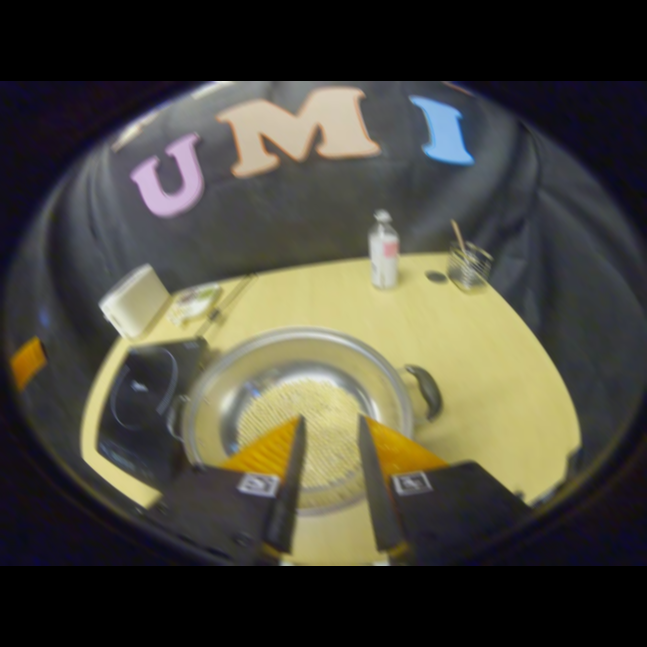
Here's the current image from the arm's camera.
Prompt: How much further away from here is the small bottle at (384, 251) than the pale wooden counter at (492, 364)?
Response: 12.5 centimeters

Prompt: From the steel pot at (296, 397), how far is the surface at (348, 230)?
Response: 48.5 centimeters

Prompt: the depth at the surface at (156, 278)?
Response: 54.3 centimeters

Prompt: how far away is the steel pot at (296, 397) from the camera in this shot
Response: 29.3 centimeters

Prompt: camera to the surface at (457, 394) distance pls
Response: 25.7 centimeters

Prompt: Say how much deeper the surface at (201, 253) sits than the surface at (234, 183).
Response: 15.7 centimeters

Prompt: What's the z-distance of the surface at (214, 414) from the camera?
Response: 25.3 centimeters

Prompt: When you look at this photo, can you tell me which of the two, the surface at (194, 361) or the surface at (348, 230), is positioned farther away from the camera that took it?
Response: The surface at (348, 230)

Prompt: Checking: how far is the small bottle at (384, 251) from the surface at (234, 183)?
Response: 42.8 centimeters

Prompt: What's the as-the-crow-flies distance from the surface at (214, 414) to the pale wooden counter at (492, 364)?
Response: 44.4 centimeters

